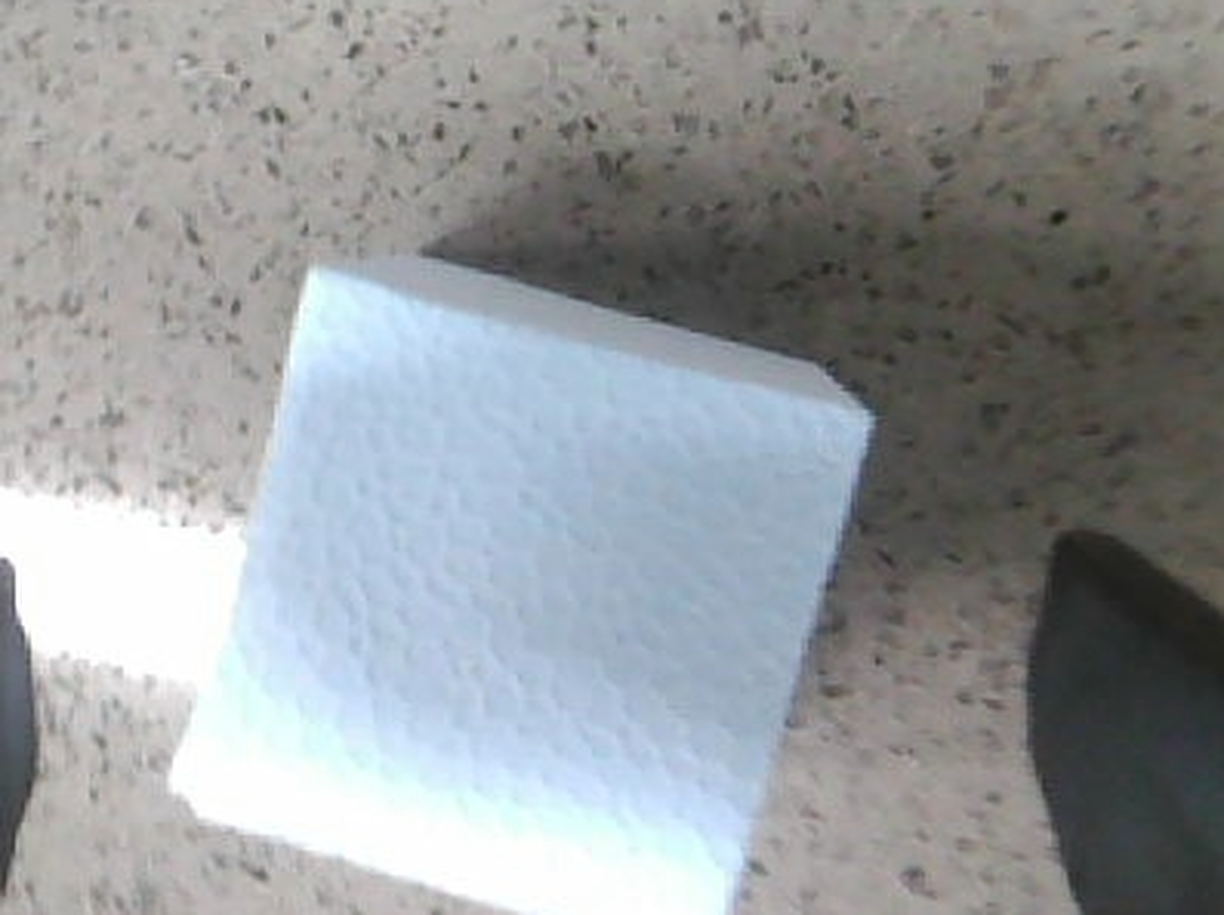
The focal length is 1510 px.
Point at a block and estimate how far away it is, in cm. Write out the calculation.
Pixel: (547, 528)
Opposite edges: (250, 523), (793, 678)
Size in pixels = √((793 - 250)² + (678 - 523)²) = 565 px
True size ≈ 5.5 cm
Depth = focal length × true size / size in pixels = 1510 × 5.5 / 565 = 14.7 cm
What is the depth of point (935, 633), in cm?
21.1
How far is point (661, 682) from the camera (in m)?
0.147
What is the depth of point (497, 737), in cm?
14.7
